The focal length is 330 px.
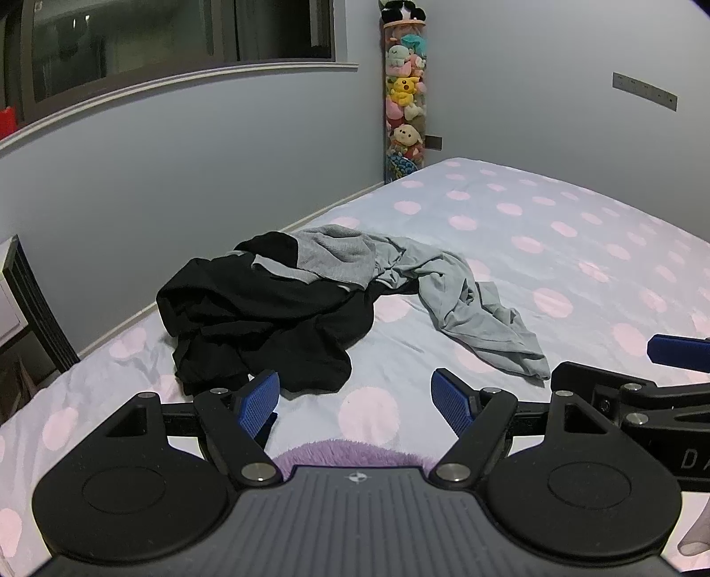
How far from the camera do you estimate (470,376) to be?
34.4 centimetres

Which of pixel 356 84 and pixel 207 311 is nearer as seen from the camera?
pixel 207 311

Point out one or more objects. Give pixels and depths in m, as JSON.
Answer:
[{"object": "light grey garment", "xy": [479, 311], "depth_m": 0.425}, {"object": "bed", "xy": [555, 249], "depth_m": 0.582}, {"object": "crumpled black garment", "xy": [266, 324], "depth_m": 0.385}]

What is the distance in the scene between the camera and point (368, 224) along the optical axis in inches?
25.27

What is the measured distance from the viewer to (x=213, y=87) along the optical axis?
3.432 feet

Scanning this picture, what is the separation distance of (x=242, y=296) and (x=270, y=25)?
1.638 meters

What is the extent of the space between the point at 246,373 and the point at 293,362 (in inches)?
2.25

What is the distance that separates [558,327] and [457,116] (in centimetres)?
185.8

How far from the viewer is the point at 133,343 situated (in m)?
0.402

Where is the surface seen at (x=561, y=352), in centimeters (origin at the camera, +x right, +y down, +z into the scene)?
(25.9, 6.0, 36.0)

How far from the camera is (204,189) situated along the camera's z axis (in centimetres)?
122.5

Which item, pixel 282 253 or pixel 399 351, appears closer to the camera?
pixel 399 351

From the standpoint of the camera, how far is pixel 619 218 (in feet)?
2.498

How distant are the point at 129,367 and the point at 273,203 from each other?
1310 millimetres

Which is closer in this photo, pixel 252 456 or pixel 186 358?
pixel 252 456

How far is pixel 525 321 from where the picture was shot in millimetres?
411

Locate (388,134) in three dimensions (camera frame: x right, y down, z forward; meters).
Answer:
(0.223, -1.095, 1.965)

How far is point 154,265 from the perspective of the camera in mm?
1172
